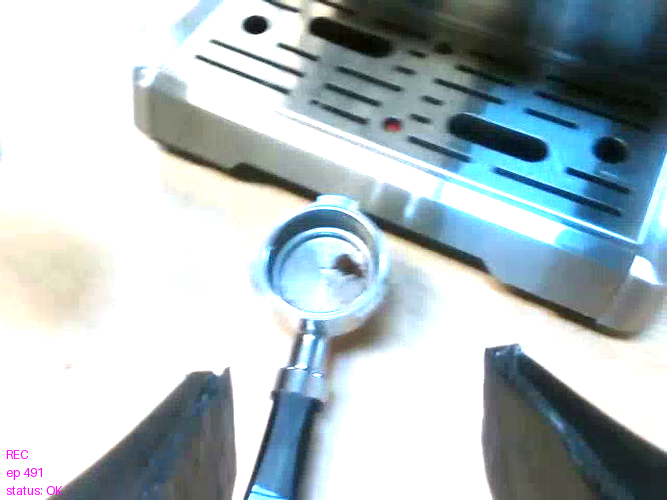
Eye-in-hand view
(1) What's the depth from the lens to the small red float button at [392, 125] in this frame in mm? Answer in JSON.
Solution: {"estimate_mm": 353}
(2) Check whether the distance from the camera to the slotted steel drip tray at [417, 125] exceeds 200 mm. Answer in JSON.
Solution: {"estimate": true}
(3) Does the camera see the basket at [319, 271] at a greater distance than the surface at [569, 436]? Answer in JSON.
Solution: {"estimate": true}
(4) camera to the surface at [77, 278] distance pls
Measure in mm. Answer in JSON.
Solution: {"estimate_mm": 363}
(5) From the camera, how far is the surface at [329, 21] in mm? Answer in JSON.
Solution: {"estimate_mm": 396}
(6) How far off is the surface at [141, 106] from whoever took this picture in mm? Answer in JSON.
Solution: {"estimate_mm": 383}
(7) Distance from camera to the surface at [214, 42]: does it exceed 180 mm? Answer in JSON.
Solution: {"estimate": true}
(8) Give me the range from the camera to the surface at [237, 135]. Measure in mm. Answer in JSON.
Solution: {"estimate_mm": 363}
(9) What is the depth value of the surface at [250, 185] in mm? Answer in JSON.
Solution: {"estimate_mm": 398}
